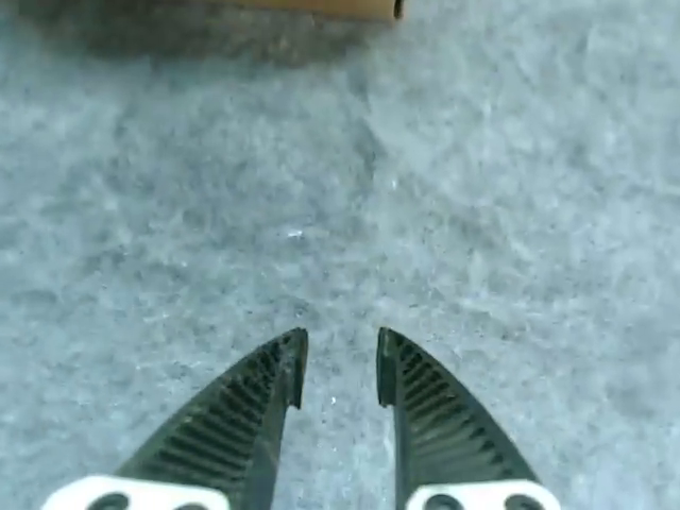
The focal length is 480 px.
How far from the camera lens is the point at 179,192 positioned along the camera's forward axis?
0.529ft

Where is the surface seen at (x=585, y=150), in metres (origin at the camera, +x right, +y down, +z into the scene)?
(0.078, -0.035, 0.161)

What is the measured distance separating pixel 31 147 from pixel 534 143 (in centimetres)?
17.2

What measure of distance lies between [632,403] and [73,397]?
7.16 inches

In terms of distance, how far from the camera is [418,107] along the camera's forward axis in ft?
0.535

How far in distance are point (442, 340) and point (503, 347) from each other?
20mm

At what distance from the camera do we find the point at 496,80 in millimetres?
164

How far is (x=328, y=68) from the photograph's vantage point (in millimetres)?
165

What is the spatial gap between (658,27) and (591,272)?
0.292 ft

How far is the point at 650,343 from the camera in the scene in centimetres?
15.6

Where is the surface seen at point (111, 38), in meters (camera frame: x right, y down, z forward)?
(-0.084, -0.075, 0.167)

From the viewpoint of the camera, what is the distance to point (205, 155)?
6.40 inches

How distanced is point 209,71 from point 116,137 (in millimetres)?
39

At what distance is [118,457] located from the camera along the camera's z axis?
15.6 centimetres

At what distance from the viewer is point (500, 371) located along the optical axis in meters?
0.157

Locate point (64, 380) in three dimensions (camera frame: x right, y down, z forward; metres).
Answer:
(-0.095, 0.041, 0.158)

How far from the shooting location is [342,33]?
0.543 feet

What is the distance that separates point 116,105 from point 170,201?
0.126ft
